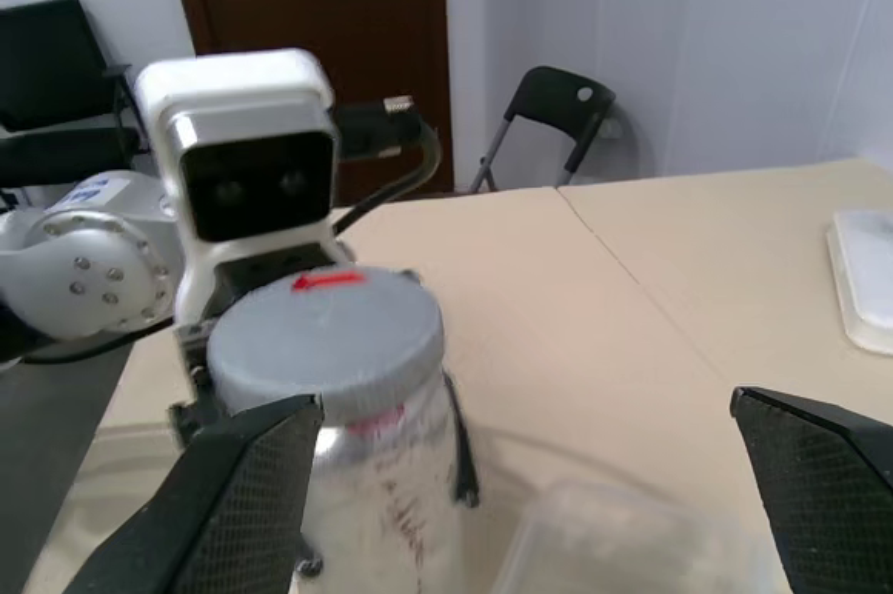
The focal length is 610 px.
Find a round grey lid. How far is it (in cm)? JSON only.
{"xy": [347, 336], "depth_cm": 13.7}
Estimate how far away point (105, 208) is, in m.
0.240
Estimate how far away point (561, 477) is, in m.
0.338
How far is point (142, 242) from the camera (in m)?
0.246
